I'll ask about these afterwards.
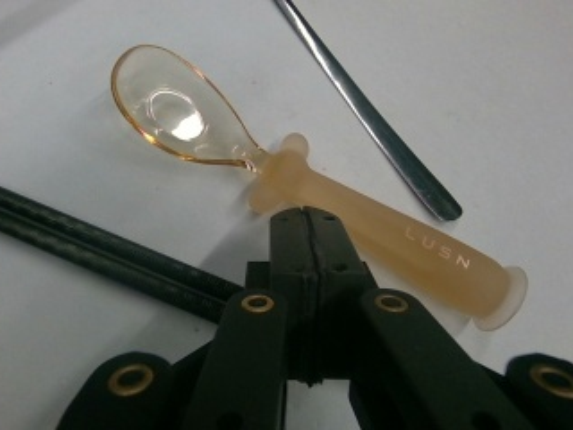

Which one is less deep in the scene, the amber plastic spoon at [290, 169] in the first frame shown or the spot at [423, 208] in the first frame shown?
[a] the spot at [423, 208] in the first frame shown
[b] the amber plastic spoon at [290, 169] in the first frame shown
b
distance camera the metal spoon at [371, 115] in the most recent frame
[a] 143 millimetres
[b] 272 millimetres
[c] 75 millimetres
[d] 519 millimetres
a
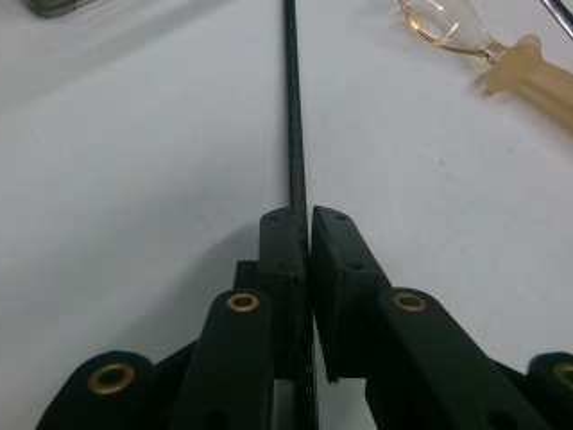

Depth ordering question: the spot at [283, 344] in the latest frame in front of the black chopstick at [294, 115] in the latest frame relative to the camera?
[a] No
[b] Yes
b
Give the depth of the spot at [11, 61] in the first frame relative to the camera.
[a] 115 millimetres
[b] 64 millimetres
a
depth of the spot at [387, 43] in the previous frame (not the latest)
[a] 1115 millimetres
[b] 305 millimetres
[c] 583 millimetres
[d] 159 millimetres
d
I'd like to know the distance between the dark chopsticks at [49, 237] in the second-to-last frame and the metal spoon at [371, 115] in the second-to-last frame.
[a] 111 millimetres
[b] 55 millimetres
a
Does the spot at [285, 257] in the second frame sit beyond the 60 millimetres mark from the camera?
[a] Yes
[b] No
a
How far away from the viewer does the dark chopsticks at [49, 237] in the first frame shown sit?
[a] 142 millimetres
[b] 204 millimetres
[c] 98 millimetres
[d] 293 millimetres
c
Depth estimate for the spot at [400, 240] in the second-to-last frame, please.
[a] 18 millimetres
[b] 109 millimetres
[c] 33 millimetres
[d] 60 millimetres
b
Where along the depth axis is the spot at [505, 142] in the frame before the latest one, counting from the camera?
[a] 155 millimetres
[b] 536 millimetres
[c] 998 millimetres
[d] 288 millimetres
a
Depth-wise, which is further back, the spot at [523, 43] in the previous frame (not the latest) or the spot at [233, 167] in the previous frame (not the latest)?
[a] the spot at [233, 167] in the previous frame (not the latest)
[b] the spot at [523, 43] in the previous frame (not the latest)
b
